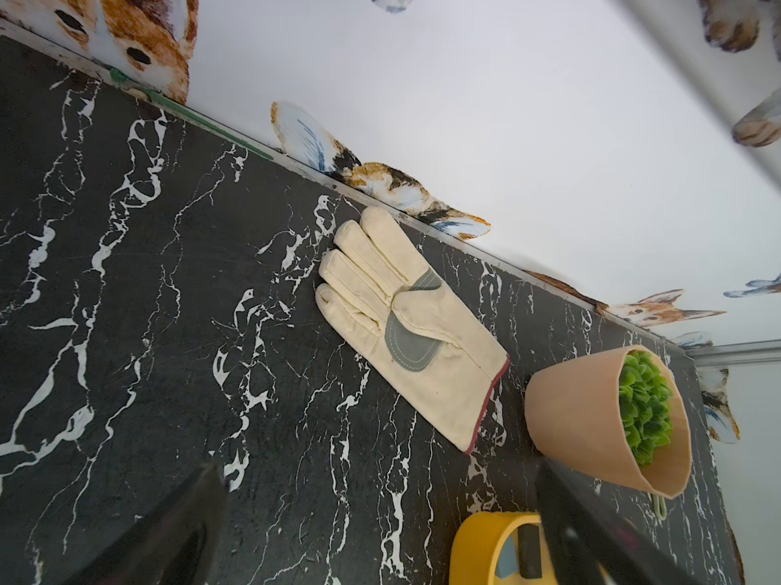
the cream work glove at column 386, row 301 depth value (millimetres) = 345
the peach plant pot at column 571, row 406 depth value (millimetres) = 353
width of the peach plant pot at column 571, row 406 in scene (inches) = 6
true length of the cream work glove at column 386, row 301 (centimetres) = 24
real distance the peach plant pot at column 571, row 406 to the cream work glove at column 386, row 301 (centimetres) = 22
